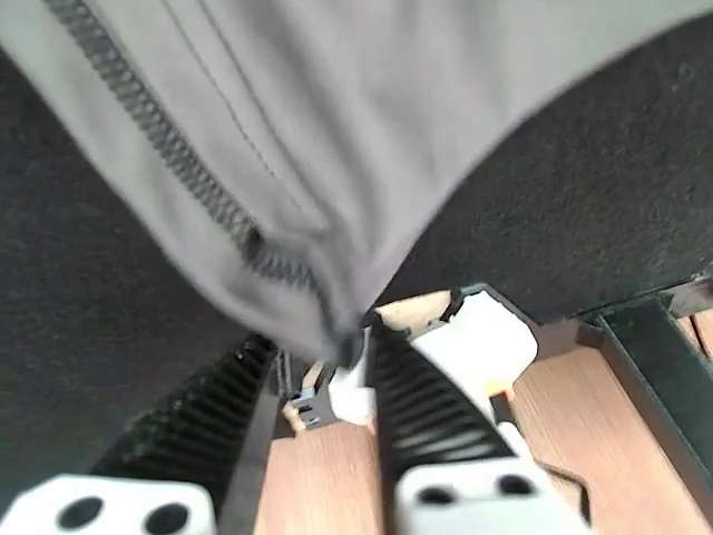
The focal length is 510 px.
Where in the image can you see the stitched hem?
(247, 136)

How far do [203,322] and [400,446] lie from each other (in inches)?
5.25

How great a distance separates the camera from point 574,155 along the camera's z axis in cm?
18.1

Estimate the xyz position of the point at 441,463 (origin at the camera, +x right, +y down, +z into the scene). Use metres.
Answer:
(0.016, 0.033, 0.083)

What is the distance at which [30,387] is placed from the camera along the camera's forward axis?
216 mm

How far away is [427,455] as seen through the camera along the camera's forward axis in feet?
0.280

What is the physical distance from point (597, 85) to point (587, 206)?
51 millimetres

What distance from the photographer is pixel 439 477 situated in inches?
3.14

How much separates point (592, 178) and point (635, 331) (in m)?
0.114

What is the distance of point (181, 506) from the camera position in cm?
7.3

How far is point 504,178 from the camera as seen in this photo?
0.581 ft

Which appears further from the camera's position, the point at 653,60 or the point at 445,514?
the point at 653,60

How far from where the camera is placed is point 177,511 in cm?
7.3

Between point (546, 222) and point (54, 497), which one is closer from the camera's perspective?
point (54, 497)

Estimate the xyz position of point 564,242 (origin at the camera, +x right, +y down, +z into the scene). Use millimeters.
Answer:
(90, -7, 208)

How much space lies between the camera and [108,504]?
72mm

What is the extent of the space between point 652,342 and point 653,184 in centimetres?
10.3
